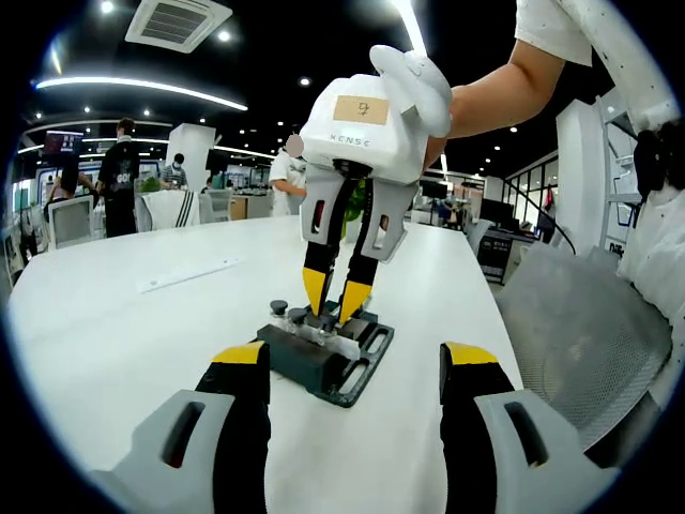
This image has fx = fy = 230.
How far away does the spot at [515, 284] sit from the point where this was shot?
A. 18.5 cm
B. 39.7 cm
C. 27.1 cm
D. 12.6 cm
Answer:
B
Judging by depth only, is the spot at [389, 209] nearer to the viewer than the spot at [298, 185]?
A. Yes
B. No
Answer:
A
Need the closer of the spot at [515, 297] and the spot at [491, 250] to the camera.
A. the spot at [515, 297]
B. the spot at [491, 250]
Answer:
A
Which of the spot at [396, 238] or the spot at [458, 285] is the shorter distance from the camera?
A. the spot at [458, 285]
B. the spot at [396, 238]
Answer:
B
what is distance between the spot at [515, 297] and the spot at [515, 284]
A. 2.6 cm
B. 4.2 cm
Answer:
B
